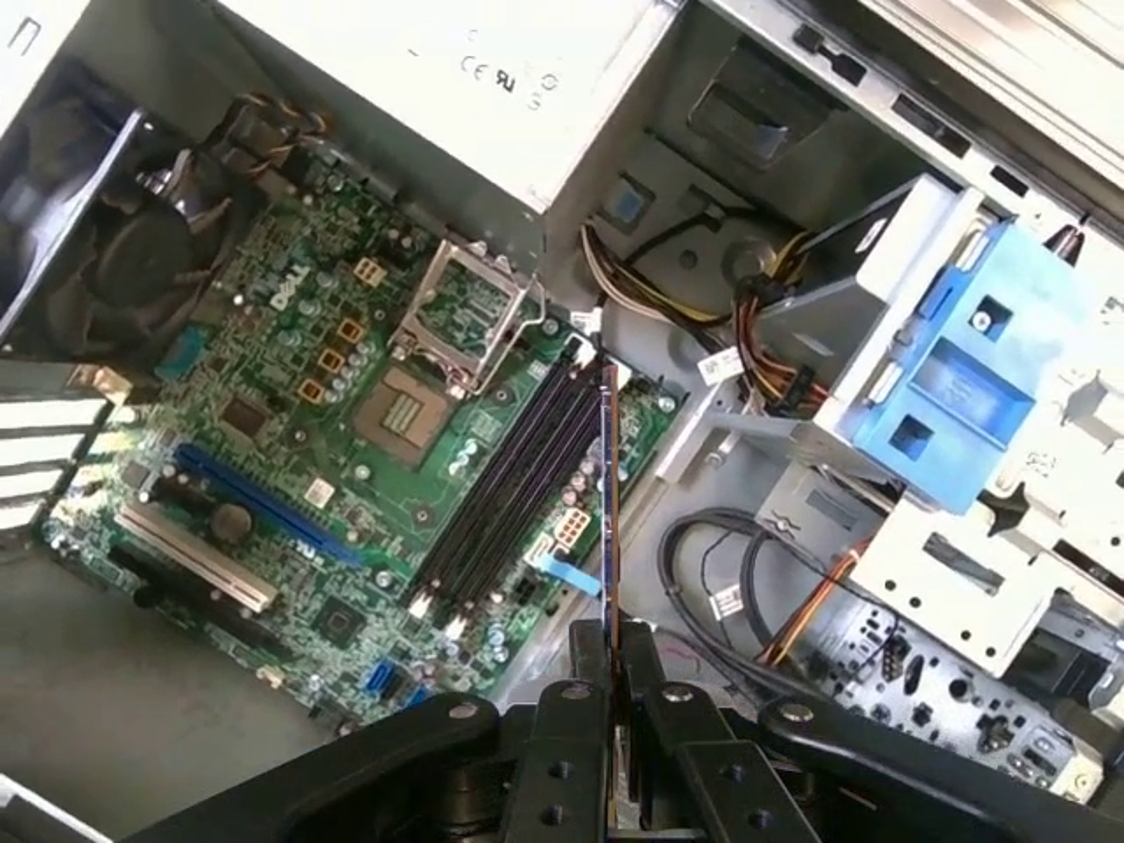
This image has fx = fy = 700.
Find the true width of the blue bracket at (996, 320). [metres] Leave out the unit.
0.043
Looking at this picture, how long is the blue bracket at (996, 320)? [metres] Leave out the unit.
0.081
What's the camera depth reading for the blue bracket at (996, 320)? [metres] Leave out the unit.
0.213
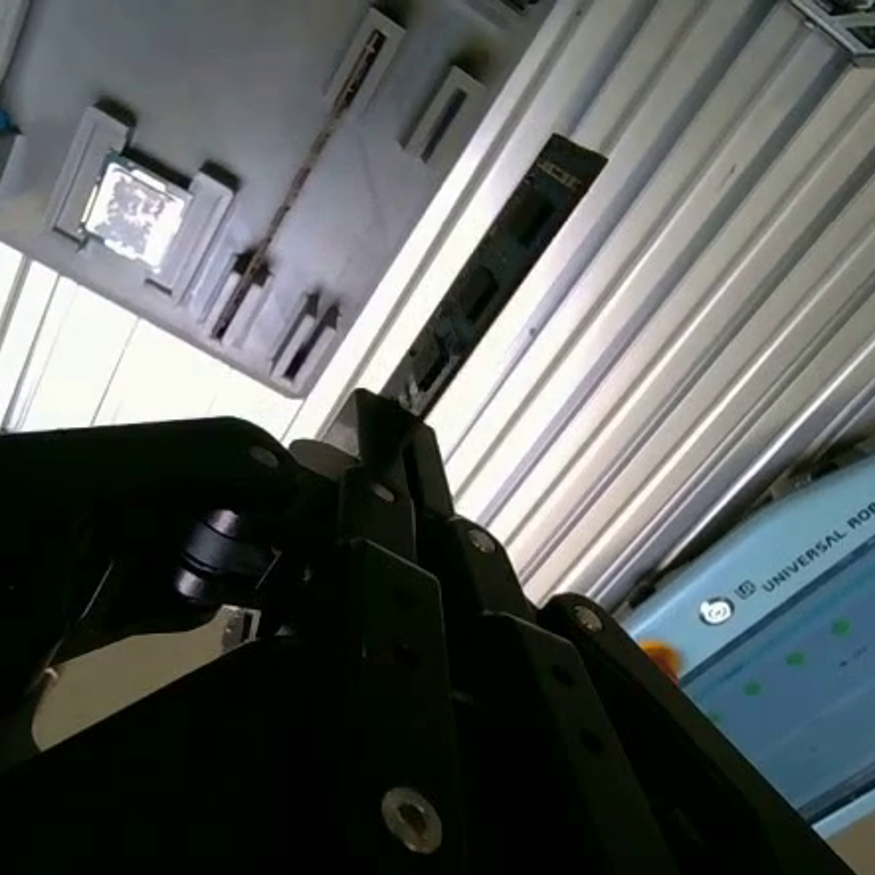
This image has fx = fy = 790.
Find the true width of the processor chip. [metres] Leave out the unit.
0.037
What's the camera depth reading for the processor chip? [metres] Leave out the unit.
0.321
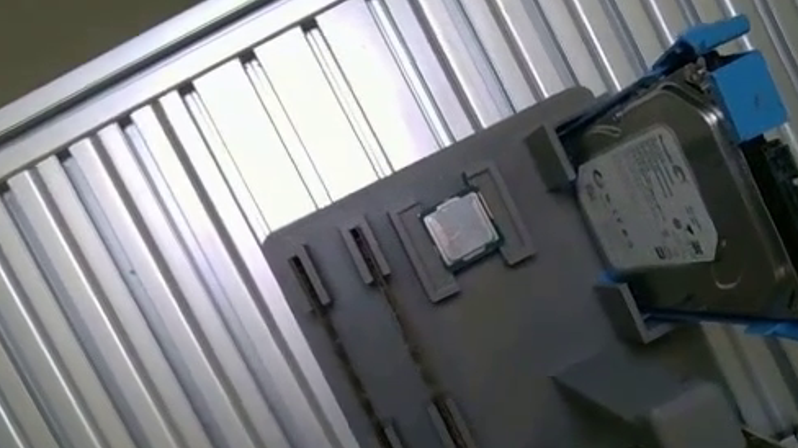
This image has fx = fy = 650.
What's the camera depth reading for the processor chip at (460, 224)? [metres] Leave out the unit.
0.353
